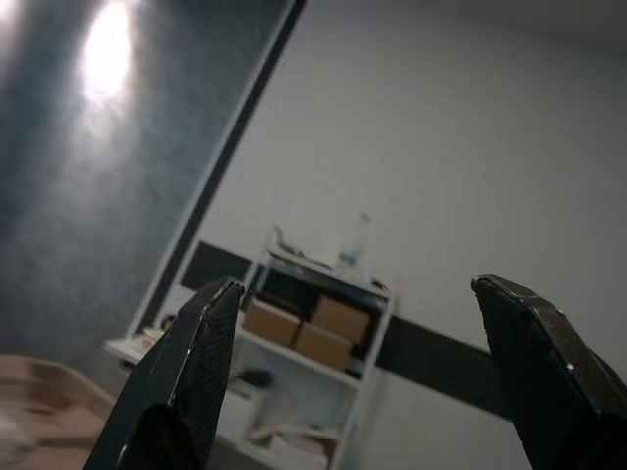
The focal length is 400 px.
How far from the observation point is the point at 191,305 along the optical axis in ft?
0.291

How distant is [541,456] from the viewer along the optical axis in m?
0.077

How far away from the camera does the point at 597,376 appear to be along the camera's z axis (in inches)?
2.65

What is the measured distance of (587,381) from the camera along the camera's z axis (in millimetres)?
67

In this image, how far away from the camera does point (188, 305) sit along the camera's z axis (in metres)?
0.089

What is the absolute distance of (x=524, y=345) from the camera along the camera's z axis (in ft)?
0.270
